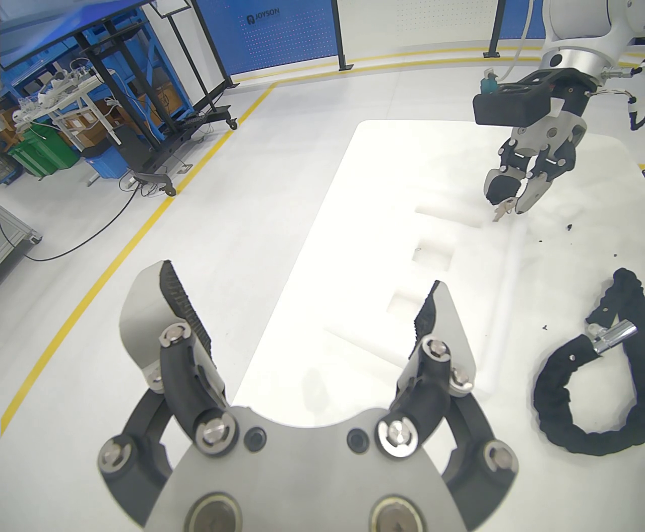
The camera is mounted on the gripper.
[request] Between the surface at <394, 510> and the surface at <239, 74>, which is at greater depth?
(a) the surface at <394, 510>
(b) the surface at <239, 74>
[reply] b
[request] How far does the camera sit from the surface at <301, 239>?
(a) 0.3 metres
(b) 1.3 metres
(c) 0.6 metres
(d) 0.1 metres
[reply] b
[request] how far is it the surface at <355, 393> to the surface at <67, 94>
(a) 12.7 metres
(b) 2.9 metres
(c) 26.6 metres
(d) 6.1 metres
[reply] b
[request] Camera distance of the surface at <67, 94>?
(a) 1.7 metres
(b) 1.0 metres
[reply] a
